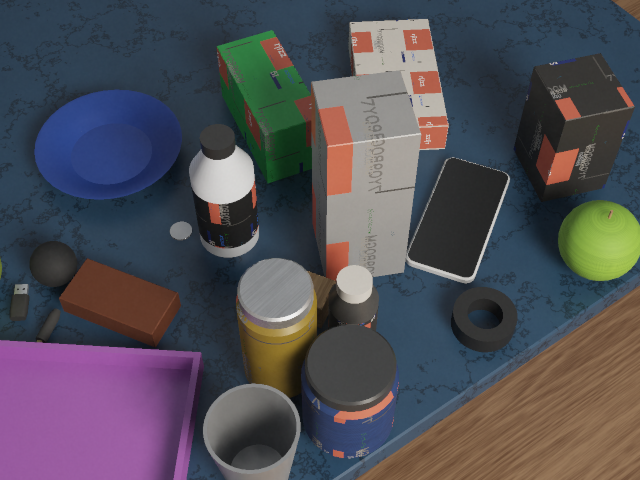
The box near x=268, y=104 lies at a distance from the ball near x=53, y=263 of about 10 inches.
The segment joining the cup near x=252, y=433 and the jar near x=276, y=322 has a length of 5 inches.
The camera sees the jar near x=276, y=322 at a depth of 28 inches.
How much farther the box near x=268, y=104 is than the cup near x=252, y=433 from the camera: 6 inches.
distance from the spot at x=26, y=421 to the spot at x=585, y=243 is roughly 20 inches
Measured in 3D, the distance from the spot at x=29, y=213 to the spot at x=324, y=465 is 15 inches.
From the viewpoint of this photo, the spot at x=389, y=274 is 36 inches away.
